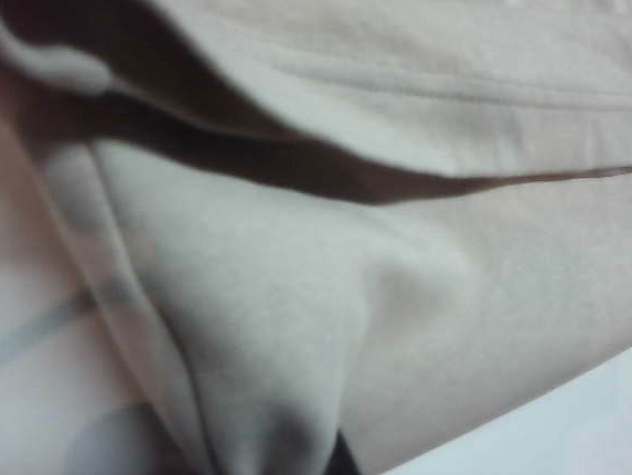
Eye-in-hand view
Is the gap between the camera and the spot at pixel (x=228, y=378) smaller than 20 cm? Return a boolean.
true

Out of the spot at pixel (x=623, y=219) and the spot at pixel (x=74, y=108), which is closer in?
the spot at pixel (x=74, y=108)

Is the spot at pixel (x=437, y=207) farther from the camera than the spot at pixel (x=196, y=204)? Return a boolean.
true

